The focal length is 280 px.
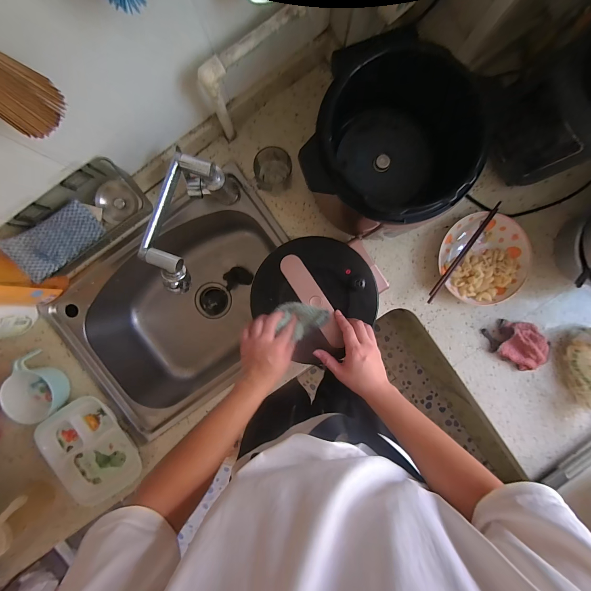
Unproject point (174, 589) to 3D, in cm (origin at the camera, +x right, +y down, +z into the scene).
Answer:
(-9.9, 24.2, 22.9)

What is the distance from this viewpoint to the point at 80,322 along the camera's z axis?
649mm

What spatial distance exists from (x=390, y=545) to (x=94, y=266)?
2.408ft

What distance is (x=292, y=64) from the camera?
22.00 inches

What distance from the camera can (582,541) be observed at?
26.5 cm

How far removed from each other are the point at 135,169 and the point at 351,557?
0.685 metres

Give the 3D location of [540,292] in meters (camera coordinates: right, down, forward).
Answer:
(0.556, -0.007, 0.634)

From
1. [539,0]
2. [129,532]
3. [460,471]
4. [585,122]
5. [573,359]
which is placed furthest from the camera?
[573,359]

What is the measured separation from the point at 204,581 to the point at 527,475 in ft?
2.527

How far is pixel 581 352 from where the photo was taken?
0.599 m

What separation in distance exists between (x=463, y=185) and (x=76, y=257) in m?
0.679

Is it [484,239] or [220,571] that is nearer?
[220,571]

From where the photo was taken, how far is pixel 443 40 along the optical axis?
0.540 metres

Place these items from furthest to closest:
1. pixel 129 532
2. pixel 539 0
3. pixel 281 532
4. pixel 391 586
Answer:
pixel 539 0, pixel 129 532, pixel 281 532, pixel 391 586

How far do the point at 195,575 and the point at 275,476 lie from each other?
4.87 inches

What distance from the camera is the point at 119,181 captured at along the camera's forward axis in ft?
1.695

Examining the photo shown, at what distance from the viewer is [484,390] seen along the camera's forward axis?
25.52 inches

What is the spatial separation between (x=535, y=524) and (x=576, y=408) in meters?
0.518

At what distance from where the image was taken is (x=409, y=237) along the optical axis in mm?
632

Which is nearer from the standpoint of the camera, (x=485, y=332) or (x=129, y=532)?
(x=129, y=532)

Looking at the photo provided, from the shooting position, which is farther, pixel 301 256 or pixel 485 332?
pixel 485 332

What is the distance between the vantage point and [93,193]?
52.9cm

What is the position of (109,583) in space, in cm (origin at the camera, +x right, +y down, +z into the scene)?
(-16.7, 25.9, 25.1)
